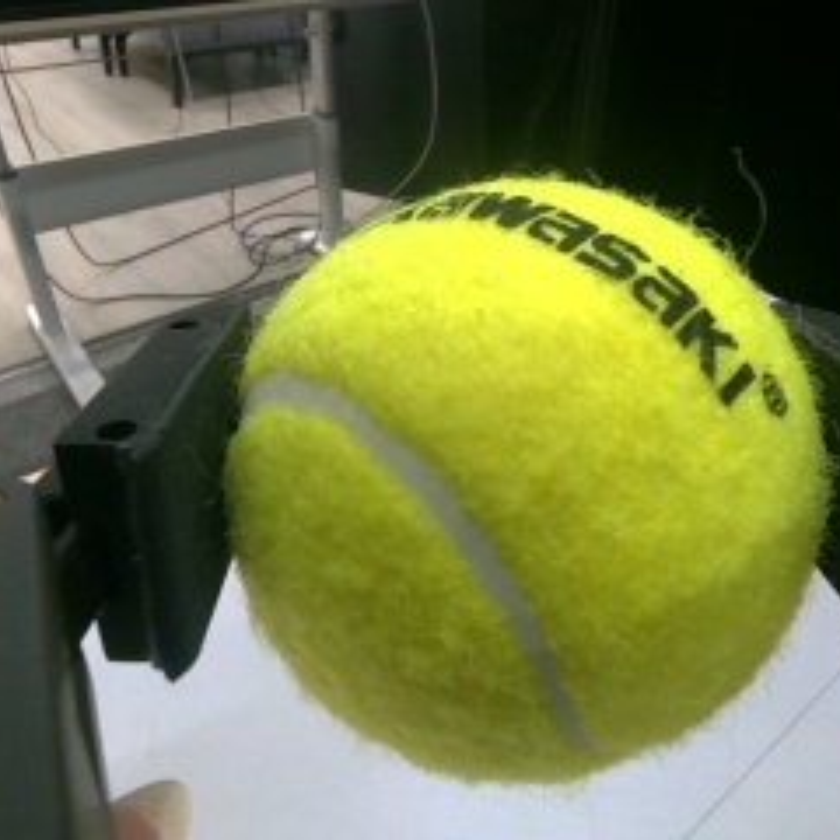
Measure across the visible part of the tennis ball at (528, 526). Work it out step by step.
Actual size ≈ 5.5 cm
Edges: (528, 180), (528, 782)
Size in the image = 782 - 180 = 602 px
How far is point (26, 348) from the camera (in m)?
1.730
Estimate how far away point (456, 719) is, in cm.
6.6
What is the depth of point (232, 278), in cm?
204.8
